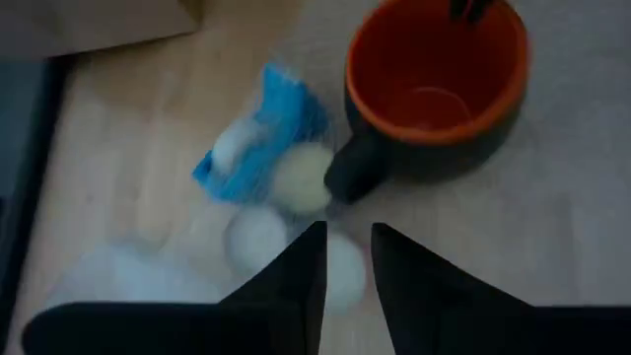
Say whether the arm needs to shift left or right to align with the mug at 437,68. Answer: Relative to my fingers, the mug at 437,68 is on my right.
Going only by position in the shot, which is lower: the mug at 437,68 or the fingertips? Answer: In the shot, the fingertips appear lower than the mug at 437,68.
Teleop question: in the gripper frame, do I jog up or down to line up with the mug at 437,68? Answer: For pointing at the mug at 437,68, the required vertical shift in the tool frame is up.
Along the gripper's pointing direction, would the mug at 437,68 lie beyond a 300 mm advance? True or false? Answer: false
